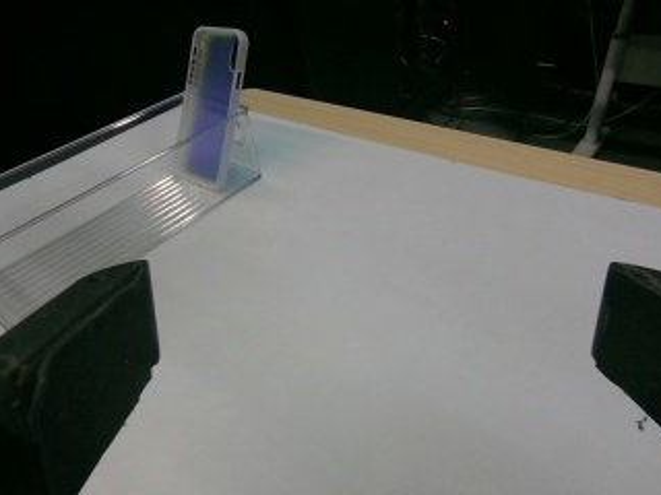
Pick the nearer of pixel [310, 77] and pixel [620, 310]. pixel [620, 310]
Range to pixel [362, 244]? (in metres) roughly 0.354 m
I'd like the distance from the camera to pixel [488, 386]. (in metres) roughly 0.249 m
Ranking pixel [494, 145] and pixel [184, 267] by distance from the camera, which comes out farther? pixel [494, 145]
